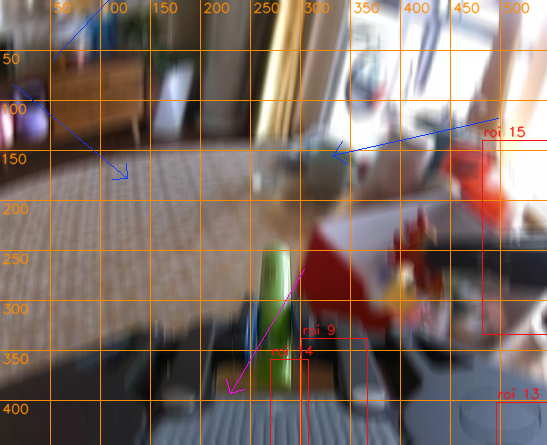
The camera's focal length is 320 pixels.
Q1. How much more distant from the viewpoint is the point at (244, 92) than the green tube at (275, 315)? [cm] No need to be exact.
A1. Approx. 159 cm.

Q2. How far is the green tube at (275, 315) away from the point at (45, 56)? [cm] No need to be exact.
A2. Approx. 186 cm.

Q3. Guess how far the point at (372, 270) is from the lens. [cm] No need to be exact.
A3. Approx. 43 cm.

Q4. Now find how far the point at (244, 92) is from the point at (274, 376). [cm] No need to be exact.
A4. Approx. 180 cm.

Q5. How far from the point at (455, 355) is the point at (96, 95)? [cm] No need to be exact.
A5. Approx. 166 cm.

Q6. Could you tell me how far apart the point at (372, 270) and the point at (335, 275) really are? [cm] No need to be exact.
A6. Approx. 15 cm.

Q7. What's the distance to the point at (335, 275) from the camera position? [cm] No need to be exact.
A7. Approx. 30 cm.

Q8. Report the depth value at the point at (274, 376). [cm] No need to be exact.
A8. Approx. 12 cm.

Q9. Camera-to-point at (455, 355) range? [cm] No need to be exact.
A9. Approx. 7 cm.

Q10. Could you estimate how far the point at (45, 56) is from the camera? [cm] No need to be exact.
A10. Approx. 122 cm.

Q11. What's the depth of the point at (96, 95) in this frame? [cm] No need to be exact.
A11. Approx. 131 cm.

